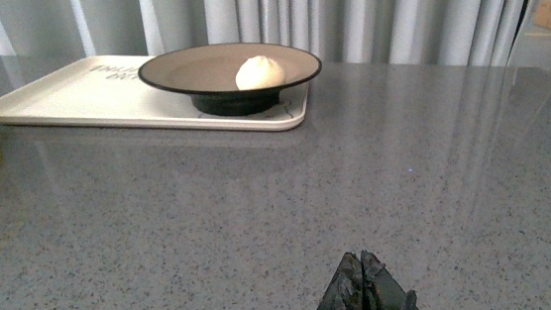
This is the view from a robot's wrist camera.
What's farther from the viewpoint: the small cream-white bun or the cream-white lettered tray?
a) the small cream-white bun
b) the cream-white lettered tray
Answer: b) the cream-white lettered tray
How wide is the small cream-white bun, so I know how far to open the claw?
a) 1.9 cm
b) 3.8 cm
c) 2.7 cm
Answer: b) 3.8 cm
So how long's the small cream-white bun?
a) 2.8 cm
b) 5.4 cm
Answer: b) 5.4 cm
